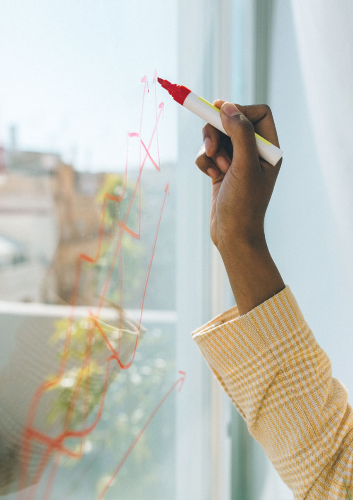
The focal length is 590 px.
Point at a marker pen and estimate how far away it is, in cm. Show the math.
Pixel: (216, 117)
Opposite edges: (158, 79), (280, 158)
Size in pixels = √((280 − 158)² + (158 − 79)²) = 145 px
Physical size ≈ 12.5 cm
Distance = focal length × physical size / size in pixels = 590 × 12.5 / 145 = 50.9 cm
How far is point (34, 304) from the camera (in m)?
0.405
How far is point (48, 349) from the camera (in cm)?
42.5
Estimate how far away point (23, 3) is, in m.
0.392
